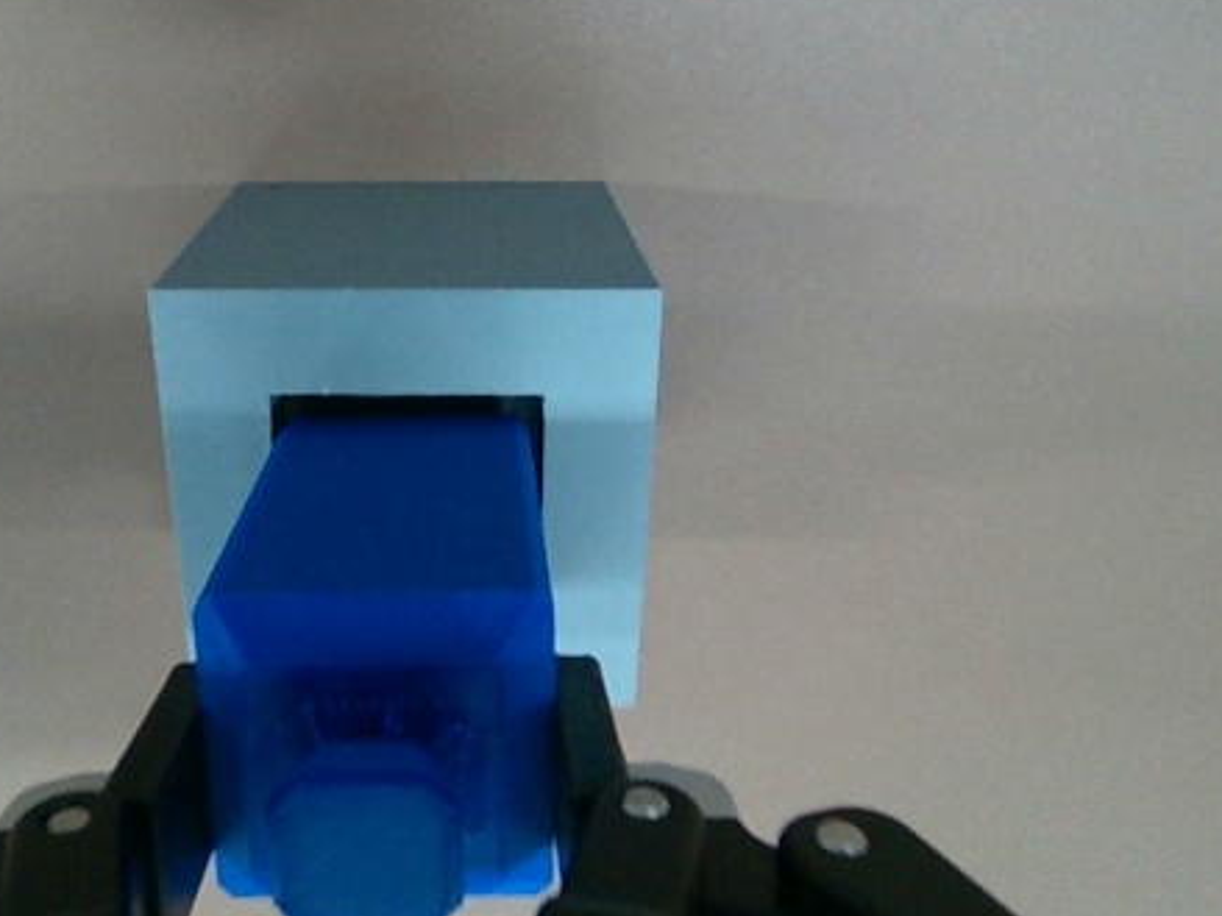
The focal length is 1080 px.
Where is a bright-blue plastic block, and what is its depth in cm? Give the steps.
Pixel: (377, 599)
Endpoints: (202, 678), (553, 669)
Span in pixels = √((553 − 202)² + (678 − 669)²) = 351 px
Actual span ≈ 4.5 cm
Distance = focal length × actual span / span in pixels = 1080 × 4.5 / 351 = 13.8 cm
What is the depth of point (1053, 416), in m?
0.285
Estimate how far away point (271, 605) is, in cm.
13.6
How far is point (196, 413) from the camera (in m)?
0.198
